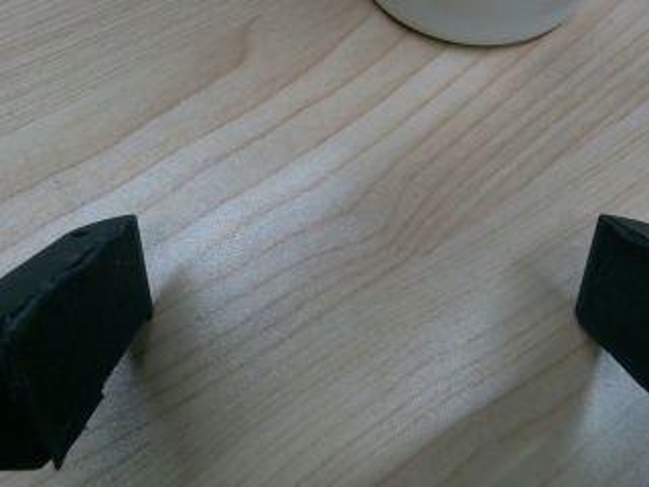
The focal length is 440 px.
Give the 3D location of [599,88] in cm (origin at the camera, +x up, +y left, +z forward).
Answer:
(4.4, -7.8, 12.2)

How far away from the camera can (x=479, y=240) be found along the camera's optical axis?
10.4 cm

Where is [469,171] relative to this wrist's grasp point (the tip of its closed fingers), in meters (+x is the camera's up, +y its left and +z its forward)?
(0.020, -0.025, 0.000)

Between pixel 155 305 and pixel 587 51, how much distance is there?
0.451ft

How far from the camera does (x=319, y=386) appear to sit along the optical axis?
9.2 centimetres

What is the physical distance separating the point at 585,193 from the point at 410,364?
63mm

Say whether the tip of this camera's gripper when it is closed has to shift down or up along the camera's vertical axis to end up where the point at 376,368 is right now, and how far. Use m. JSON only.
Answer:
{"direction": "down", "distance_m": 0.024}

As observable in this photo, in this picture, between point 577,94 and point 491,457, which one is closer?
point 491,457

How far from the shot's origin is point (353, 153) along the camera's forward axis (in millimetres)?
113

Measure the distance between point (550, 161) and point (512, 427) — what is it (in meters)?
0.067

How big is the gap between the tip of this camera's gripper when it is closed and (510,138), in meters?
0.048

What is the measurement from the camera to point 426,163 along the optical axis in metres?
0.112

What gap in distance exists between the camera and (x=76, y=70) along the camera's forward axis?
123mm

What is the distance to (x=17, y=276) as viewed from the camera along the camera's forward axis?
6.3 cm

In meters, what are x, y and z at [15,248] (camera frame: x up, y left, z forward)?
(-0.001, 0.072, 0.103)

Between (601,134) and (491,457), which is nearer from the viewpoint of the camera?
(491,457)

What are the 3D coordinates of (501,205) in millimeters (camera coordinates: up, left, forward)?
(9, -44, 108)

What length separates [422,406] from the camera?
0.090 m

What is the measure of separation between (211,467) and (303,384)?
0.024 meters

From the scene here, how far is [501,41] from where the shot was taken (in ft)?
0.403

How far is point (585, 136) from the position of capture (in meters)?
0.116

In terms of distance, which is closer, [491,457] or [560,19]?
[491,457]

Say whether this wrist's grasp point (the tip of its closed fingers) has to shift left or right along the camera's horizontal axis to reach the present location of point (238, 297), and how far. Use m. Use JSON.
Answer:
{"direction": "left", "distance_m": 0.031}

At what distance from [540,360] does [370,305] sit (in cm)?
3.8

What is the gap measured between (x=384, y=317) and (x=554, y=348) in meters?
0.038
